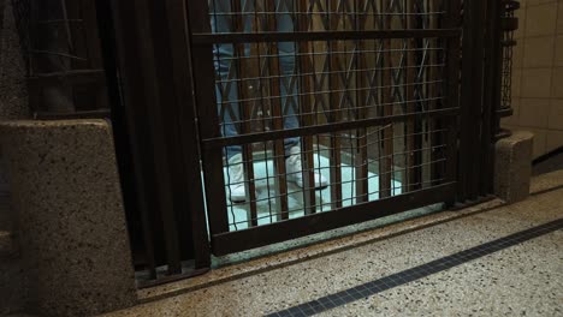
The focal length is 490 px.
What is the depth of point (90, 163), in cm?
126.5
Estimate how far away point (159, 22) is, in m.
1.365
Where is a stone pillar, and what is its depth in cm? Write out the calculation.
Position in the image: (514, 166)
Edges: (509, 202), (517, 131)
Apparent size = sqrt((517 - 509)^2 + (202 - 131)^2) = 71 px
True size ≈ 27.1 cm
Depth = focal length * true size / apparent size = 490 * 27.1 / 71 = 187.0 cm
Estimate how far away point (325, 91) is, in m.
1.676
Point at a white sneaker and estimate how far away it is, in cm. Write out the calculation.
Position in the image: (236, 179)
Edges: (235, 155), (237, 202)
Apparent size = sqrt((237 - 235)^2 + (202 - 155)^2) = 47 px
True size ≈ 21.4 cm
Depth = focal length * true size / apparent size = 490 * 21.4 / 47 = 223.1 cm
